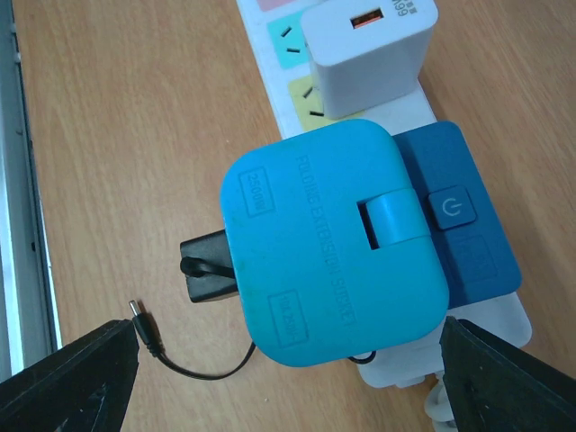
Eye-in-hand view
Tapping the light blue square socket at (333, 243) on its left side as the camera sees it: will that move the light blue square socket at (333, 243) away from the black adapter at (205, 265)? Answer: yes
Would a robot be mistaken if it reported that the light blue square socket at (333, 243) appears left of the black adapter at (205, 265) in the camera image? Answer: yes
